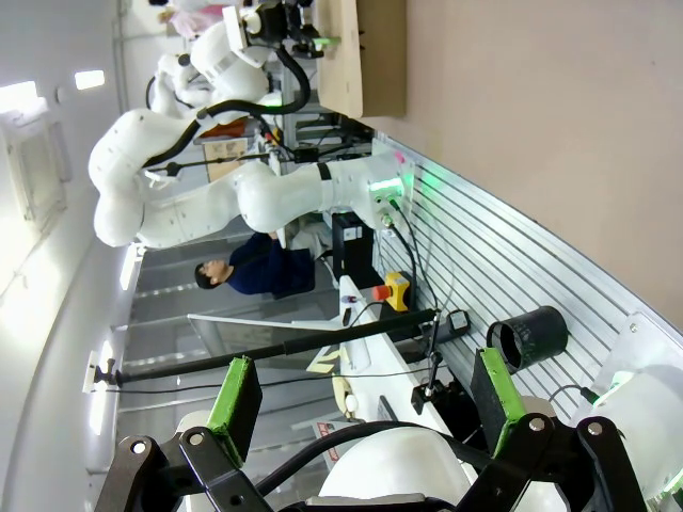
Which is further off, the black cup located at [530, 339] or the spot at pixel [131, 410]?
The spot at pixel [131, 410], by depth.

Which is further off, the spot at pixel [362, 469] or the spot at pixel [298, 416]?
The spot at pixel [298, 416], by depth.

Which is further off, the spot at pixel [77, 80] or the spot at pixel [403, 96]?
The spot at pixel [77, 80], by depth.

Which is further off, the spot at pixel [522, 463] or the spot at pixel [524, 286]?
The spot at pixel [524, 286], by depth.

Give an estimate of the distance between the black cup located at [530, 339] and the spot at pixel [524, 286]. Report lengths in metres.
0.118 meters

How far apart are the spot at pixel [131, 410] and the spot at pixel [403, 96] in real space, point to point? Report lengths in metres.
Just about 3.277 meters.

dist the spot at pixel [362, 469] to the spot at pixel [522, 463]? Report lengths in metres.
About 0.198 meters.

